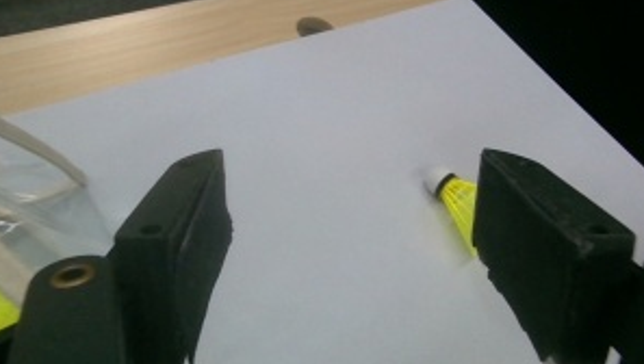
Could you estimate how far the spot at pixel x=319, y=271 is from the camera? Maybe 14.5 in.
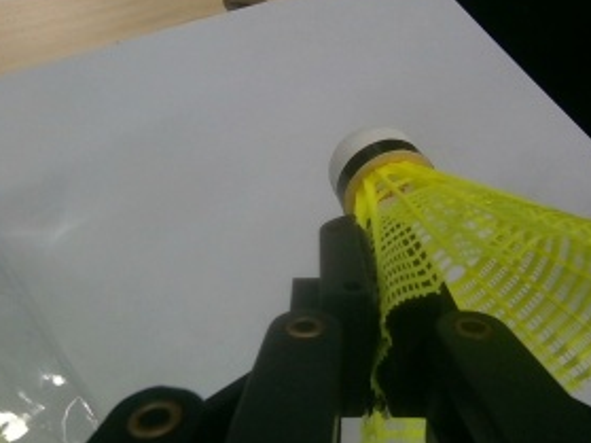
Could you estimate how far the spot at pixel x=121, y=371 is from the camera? Maybe 10.8 in.
